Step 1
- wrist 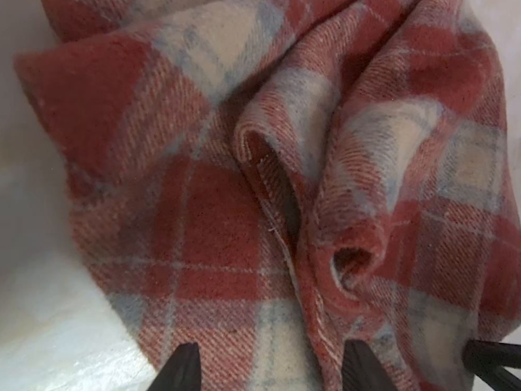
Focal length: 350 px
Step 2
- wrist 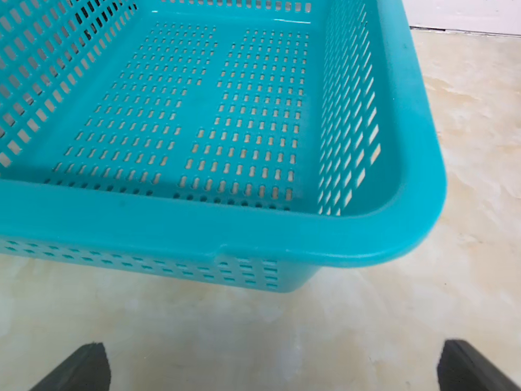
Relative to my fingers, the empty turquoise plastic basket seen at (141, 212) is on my left.
